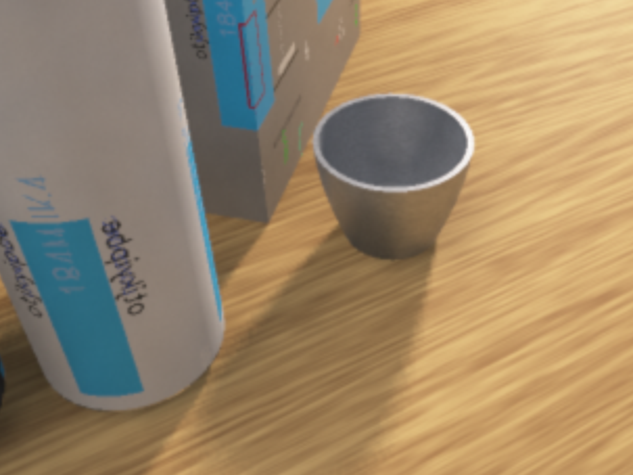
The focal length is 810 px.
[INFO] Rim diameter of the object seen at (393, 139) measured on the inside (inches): 1.9 inches
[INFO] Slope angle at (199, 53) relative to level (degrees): 90°
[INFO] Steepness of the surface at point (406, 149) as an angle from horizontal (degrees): 76°
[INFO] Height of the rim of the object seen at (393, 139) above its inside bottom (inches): 1.3 inches
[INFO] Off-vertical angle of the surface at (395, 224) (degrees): 13°
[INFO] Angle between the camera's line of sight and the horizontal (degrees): 44°
